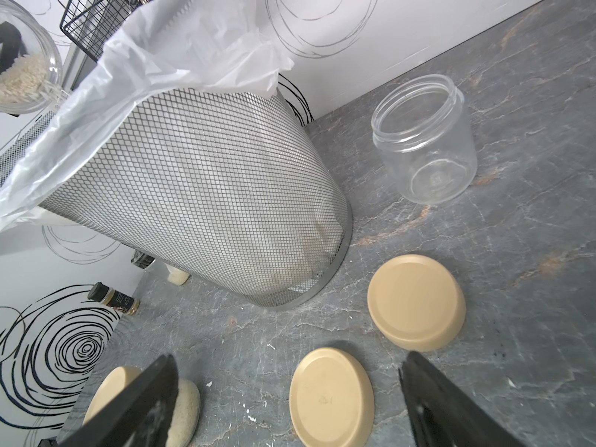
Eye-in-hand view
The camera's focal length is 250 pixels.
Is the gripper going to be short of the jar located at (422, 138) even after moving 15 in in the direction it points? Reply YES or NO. NO
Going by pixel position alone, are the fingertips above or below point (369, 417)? Above
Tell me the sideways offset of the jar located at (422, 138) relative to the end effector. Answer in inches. Right by 4.6 in
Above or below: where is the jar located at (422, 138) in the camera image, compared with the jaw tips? Above
